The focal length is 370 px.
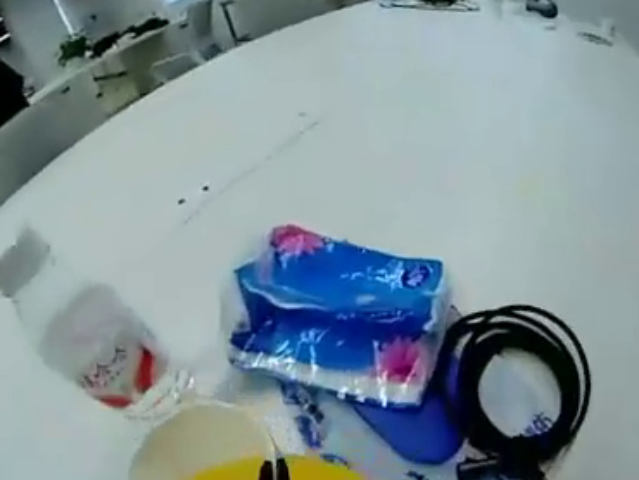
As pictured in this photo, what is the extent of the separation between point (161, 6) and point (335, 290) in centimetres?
477.5

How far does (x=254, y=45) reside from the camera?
983 millimetres

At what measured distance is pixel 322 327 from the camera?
0.223 metres

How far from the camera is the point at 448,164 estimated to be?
0.389 m

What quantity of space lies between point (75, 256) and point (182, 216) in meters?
0.160

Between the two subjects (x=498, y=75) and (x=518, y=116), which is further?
(x=498, y=75)

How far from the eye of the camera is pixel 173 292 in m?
0.316

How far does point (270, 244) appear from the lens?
0.262 metres

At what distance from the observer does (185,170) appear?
1.573ft

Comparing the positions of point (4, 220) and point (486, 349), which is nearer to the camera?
point (486, 349)

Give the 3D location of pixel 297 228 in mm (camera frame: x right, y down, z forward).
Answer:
(-16, -8, 273)

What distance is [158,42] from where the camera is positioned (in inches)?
106.21

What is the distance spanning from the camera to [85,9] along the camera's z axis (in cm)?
386.3

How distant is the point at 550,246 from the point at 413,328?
18.5cm

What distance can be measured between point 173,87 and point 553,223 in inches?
34.81

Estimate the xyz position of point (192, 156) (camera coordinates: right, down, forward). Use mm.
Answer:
(-182, -128, 506)

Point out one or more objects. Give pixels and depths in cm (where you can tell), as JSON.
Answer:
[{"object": "tissue packs", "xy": [337, 313], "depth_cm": 22.0}, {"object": "smooth white desk", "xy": [489, 145], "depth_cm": 41.0}, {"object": "bottle", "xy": [83, 332], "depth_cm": 13.9}, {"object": "coiled cable", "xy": [517, 387]}, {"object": "cup", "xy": [196, 453], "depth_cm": 11.9}]

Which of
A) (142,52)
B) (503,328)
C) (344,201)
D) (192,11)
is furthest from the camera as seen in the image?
(142,52)
